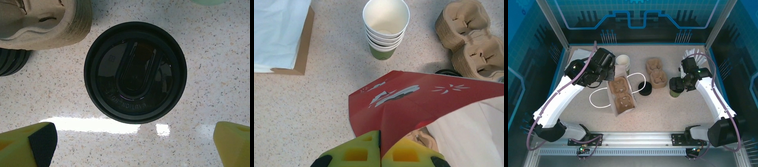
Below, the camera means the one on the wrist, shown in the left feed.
Up or down in image to aim the fingers at the coffee near [135, 72] ... Up
forward distance from fingertips along the gripper's axis to the coffee near [135, 72] ... 44 mm
